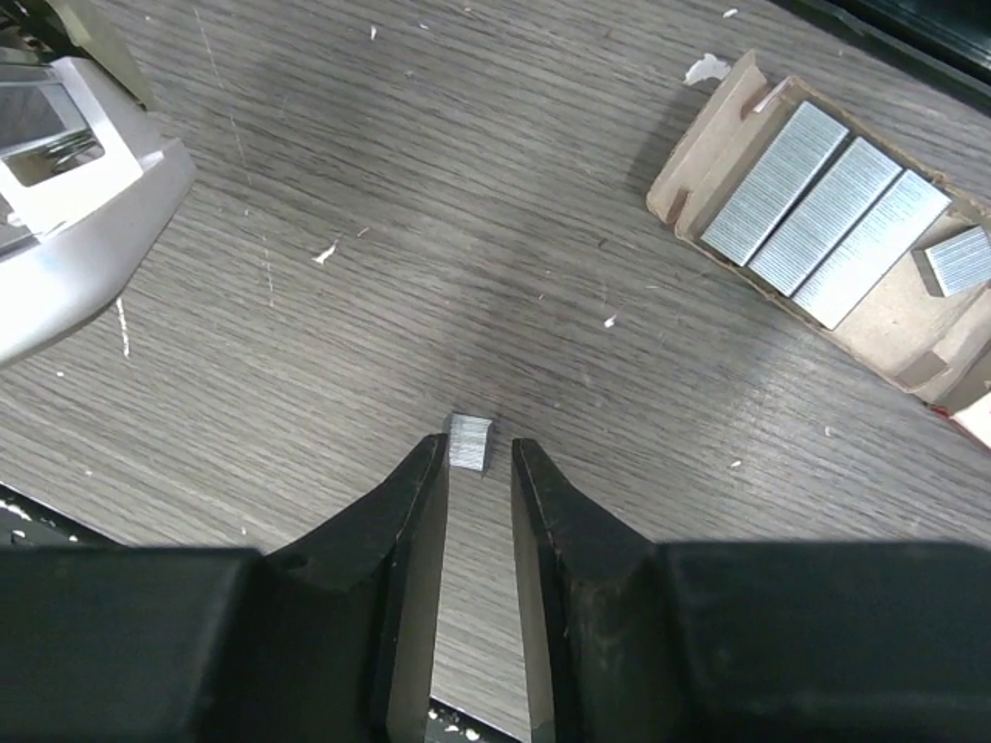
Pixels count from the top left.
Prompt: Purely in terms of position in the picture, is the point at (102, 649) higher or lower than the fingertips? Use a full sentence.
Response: The point at (102, 649) is lower in the picture.

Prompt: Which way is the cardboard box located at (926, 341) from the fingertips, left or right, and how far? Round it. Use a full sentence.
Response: Centering the tool tip on the cardboard box located at (926, 341) calls for a sideways translation of 0.11 m to the right.

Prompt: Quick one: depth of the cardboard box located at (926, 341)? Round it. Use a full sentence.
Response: The camera depth at the cardboard box located at (926, 341) is 0.14 m.

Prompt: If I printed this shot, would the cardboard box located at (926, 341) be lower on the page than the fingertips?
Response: No.

